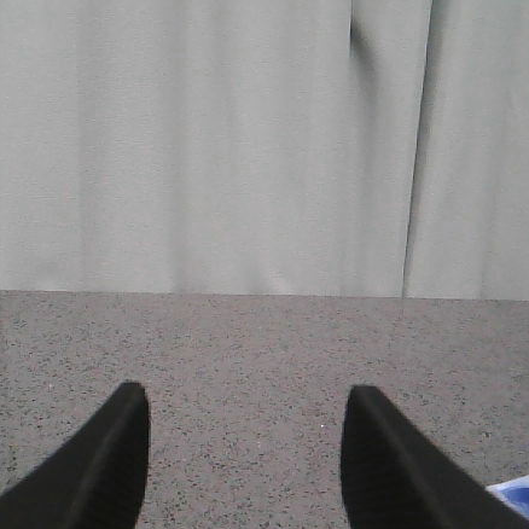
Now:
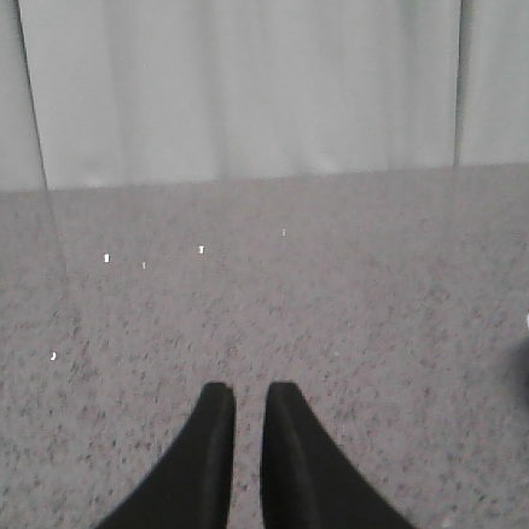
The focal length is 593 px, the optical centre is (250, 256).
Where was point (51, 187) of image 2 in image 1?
[3, 289]
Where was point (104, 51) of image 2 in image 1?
[73, 165]
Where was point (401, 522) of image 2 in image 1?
on the gripper
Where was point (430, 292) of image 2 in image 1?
hidden
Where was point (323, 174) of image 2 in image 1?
[277, 295]
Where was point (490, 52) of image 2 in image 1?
[439, 197]
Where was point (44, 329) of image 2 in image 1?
out of view
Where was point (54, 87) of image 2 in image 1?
[19, 194]
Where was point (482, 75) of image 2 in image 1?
[431, 216]
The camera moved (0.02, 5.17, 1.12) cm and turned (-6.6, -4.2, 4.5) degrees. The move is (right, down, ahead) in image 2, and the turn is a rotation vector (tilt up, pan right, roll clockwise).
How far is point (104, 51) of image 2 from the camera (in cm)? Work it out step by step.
In image 1: (73, 165)
Lens distortion: small
Without the rotation = (73, 165) rotated by (6.6, 4.2, -4.5) degrees = (107, 109)
Parallax in y = 109 − 51 = 58 px
Pixels from centre = 109 − 256 = -147 px
Depth = (focal length × move down − pixels from centre × move ahead) ÷ parallax = (593 × 5.17 − (-147) × 1.12) ÷ 58 = (3065.81 − (-164.64)) ÷ 58 = 3230.45 ÷ 58 = 55.7 cm
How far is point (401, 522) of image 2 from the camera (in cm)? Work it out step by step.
In image 1: it moves with the camera, so can't triangulate
Depth by eye ≈ 7.2 cm
